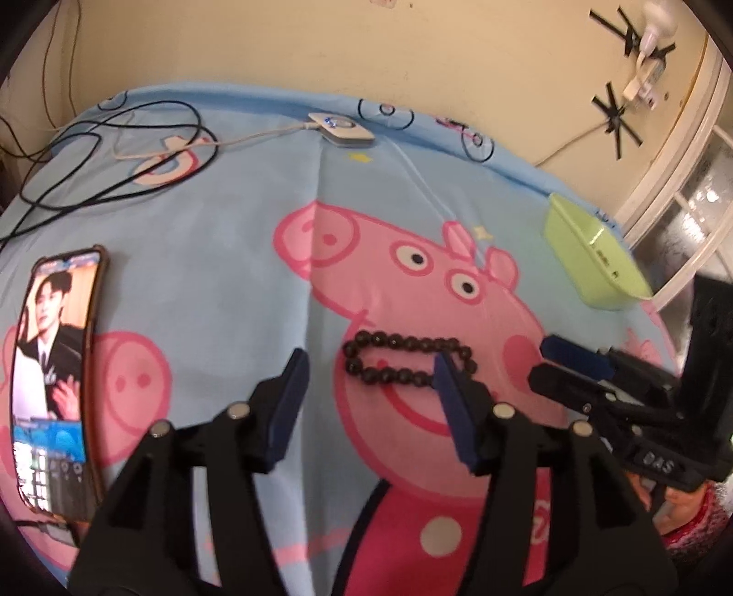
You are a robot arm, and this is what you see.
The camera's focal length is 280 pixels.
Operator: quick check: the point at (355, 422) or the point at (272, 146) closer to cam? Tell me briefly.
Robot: The nearer one is the point at (355, 422).
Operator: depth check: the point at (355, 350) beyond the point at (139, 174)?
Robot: No.
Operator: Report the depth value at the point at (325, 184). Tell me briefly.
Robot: Roughly 0.233 meters from the viewpoint.
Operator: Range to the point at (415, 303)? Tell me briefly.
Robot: Roughly 0.180 meters.
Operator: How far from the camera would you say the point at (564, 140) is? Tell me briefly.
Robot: That's 0.392 meters.
